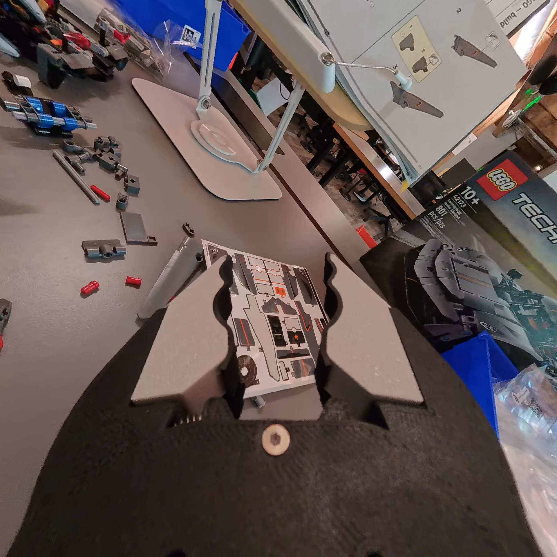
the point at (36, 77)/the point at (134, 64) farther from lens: The point at (134, 64)
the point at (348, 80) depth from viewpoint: 23.3 cm
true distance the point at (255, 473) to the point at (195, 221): 24.8 cm
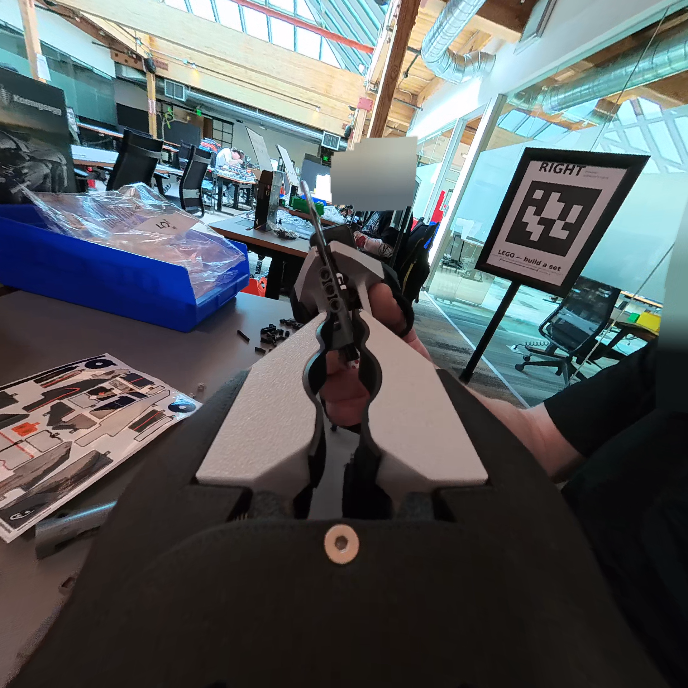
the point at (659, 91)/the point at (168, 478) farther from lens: The point at (659, 91)
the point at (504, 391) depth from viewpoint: 222.1 cm
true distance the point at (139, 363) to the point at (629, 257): 230.4 cm
